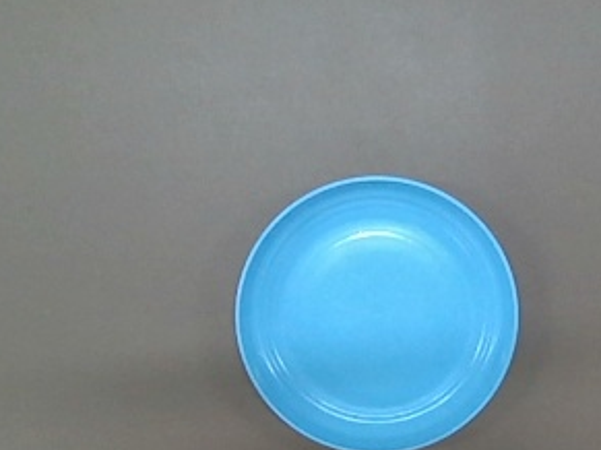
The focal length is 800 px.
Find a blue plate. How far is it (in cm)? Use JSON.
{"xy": [378, 314], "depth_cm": 57.7}
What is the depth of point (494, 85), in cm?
56.0
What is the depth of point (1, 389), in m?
0.584
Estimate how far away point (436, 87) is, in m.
0.559
